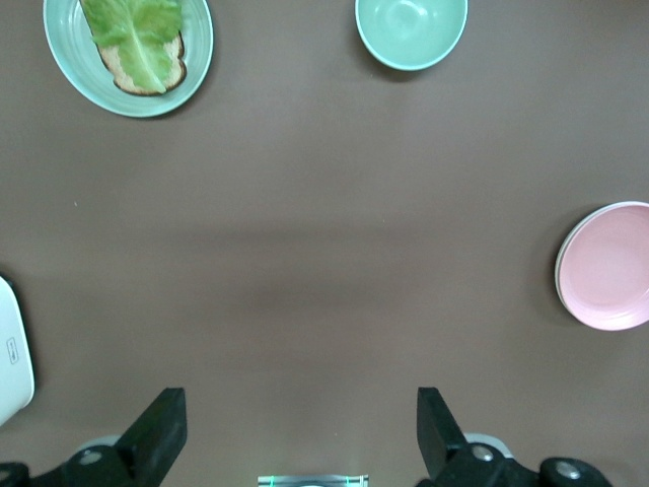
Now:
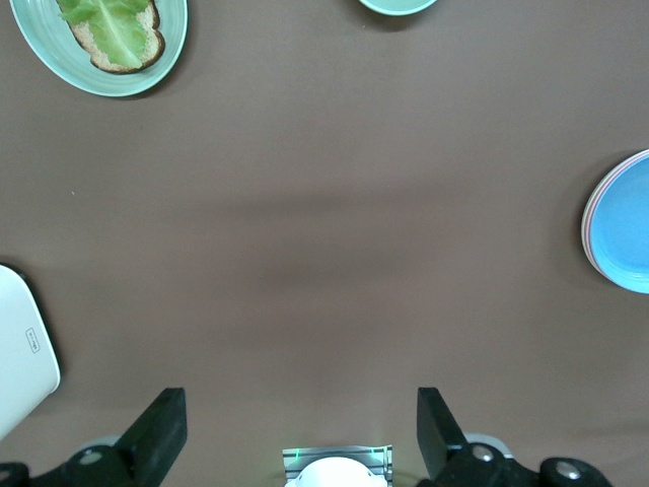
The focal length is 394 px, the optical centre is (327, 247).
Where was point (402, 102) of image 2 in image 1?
[401, 145]
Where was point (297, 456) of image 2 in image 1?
[272, 484]
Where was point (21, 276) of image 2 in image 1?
[9, 283]
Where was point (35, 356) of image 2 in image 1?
[13, 367]
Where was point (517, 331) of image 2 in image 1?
[493, 364]
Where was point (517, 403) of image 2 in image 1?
[490, 435]
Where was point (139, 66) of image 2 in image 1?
[162, 91]
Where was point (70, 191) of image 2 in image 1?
[73, 202]
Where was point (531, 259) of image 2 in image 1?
[509, 296]
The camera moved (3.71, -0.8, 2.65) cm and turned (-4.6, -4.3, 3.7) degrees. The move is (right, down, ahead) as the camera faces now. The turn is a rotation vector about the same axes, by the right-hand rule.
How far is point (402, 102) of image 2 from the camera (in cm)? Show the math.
In image 1: (401, 145)
Lens distortion: small
Corrected for the turn = (401, 145) rotated by (4.6, 4.3, -3.7) degrees = (426, 103)
Disparity in x = 426 - 402 = 24 px
Pixels from centre = 426 - 327 = 99 px
Depth = (focal length * move right - pixels from centre * move ahead) / disparity = (394 * 3.71 - 99 * 2.65) / 24 = (1461.74 - 262.35) / 24 = 1199.39 / 24 = 50.0 cm
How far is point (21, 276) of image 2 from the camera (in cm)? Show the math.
In image 1: (9, 283)
Lens distortion: small
Corrected for the turn = (9, 283) rotated by (4.6, 4.3, -3.7) degrees = (59, 268)
Disparity in x = 59 - 21 = 38 px
Pixels from centre = 59 - 327 = -268 px
Depth = (focal length * move right - pixels from centre * move ahead) / disparity = (394 * 3.71 - (-268) * 2.65) / 38 = (1461.74 - (-710.2)) / 38 = 2171.94 / 38 = 57.2 cm
